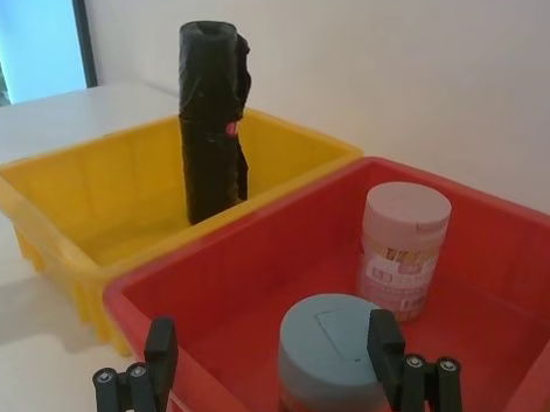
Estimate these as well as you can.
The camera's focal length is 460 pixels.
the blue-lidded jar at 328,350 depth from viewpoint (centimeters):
17.5
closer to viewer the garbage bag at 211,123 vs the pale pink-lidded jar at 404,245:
pale pink-lidded jar
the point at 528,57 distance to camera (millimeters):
346
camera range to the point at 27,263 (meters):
0.339
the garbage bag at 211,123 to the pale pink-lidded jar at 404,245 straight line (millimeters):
163
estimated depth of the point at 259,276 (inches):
11.9
